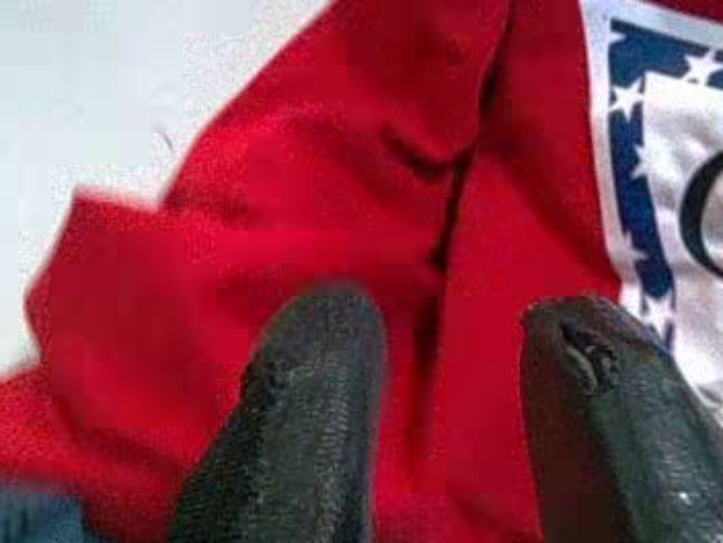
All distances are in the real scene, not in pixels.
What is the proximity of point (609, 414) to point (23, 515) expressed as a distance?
156mm

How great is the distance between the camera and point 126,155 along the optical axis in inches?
15.94

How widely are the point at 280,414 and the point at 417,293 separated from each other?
0.180 metres

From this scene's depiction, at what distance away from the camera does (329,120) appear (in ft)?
0.840

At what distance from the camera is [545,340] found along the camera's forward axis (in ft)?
0.275

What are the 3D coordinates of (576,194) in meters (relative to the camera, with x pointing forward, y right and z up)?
(0.241, 0.063, 0.022)

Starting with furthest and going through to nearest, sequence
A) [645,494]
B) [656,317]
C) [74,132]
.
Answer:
[74,132] → [656,317] → [645,494]

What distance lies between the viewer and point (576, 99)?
238 millimetres

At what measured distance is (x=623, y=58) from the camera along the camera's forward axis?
228mm

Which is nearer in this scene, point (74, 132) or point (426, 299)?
point (426, 299)

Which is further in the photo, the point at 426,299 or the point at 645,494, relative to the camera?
the point at 426,299

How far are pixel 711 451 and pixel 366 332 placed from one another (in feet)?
0.112

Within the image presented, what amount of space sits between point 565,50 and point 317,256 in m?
0.093

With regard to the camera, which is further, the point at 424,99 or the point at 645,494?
the point at 424,99

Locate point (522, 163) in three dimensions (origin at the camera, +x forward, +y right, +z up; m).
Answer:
(0.249, 0.049, 0.032)

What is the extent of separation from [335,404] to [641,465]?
26 mm

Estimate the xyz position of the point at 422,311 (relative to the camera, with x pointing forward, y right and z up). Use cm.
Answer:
(25.1, 1.8, -1.2)

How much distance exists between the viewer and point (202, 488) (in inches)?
2.65

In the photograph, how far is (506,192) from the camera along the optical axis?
0.827 ft

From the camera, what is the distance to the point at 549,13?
239 mm

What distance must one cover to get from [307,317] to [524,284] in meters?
0.167

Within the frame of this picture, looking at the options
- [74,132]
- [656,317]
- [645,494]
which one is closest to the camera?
[645,494]

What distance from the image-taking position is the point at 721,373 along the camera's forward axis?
21.8 centimetres
